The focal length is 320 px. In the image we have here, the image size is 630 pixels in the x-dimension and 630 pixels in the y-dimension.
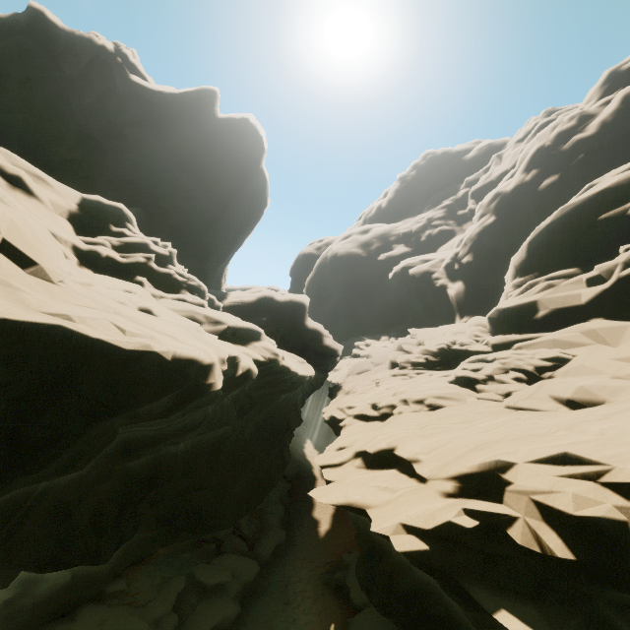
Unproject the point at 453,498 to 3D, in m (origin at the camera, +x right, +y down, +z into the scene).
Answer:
(2.38, 3.16, 5.43)

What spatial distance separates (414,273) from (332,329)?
29869 mm

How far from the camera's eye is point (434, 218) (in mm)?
64250

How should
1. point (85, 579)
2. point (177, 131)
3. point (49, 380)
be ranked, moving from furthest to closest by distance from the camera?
point (177, 131) > point (85, 579) > point (49, 380)

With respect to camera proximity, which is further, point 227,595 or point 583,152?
point 583,152

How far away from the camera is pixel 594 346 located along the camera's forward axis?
12625 mm

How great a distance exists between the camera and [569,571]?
3.89 meters

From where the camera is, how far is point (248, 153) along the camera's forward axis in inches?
1384

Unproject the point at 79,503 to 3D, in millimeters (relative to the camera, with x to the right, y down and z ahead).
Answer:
(-6093, 4872, 8141)

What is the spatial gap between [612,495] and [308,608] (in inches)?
740

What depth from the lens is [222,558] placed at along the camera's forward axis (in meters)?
17.5

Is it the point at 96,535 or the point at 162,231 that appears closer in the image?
the point at 96,535

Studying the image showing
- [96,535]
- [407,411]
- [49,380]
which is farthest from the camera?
[407,411]

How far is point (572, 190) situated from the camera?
1216 inches

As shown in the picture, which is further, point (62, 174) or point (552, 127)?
point (552, 127)

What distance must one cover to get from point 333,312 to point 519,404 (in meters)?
61.3

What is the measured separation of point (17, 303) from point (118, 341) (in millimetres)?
1198

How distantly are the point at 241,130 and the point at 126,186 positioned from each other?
13.3 m

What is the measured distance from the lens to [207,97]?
108 ft

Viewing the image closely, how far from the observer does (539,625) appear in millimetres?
3812

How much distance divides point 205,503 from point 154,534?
2623 mm

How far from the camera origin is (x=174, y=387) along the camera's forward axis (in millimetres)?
5480

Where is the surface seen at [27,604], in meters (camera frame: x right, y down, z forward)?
(-11.05, 11.13, 12.09)
